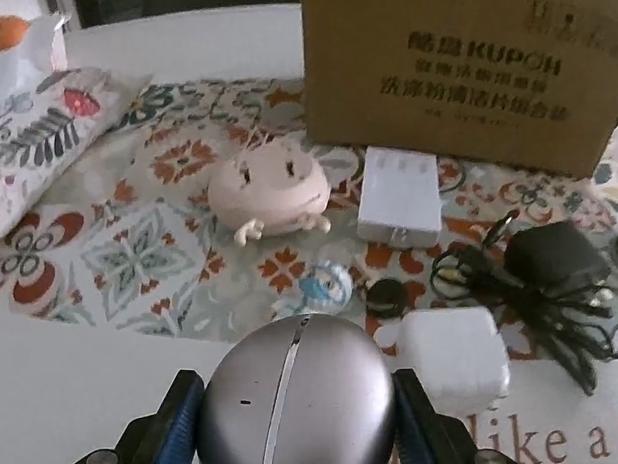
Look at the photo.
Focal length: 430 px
camera-relative depth of the white charger cube seen at (453,363) versus the white flat box seen at (401,201): closer or farther?
A: closer
B: farther

A: closer

in the image, relative to the floral pillow seen at (21,145), is the white flat box seen at (401,201) left or right?
A: left
B: right

B: right

In relation to the pink round toy, is the white charger cube seen at (453,363) right or left in the image?
A: left
B: right

B: right

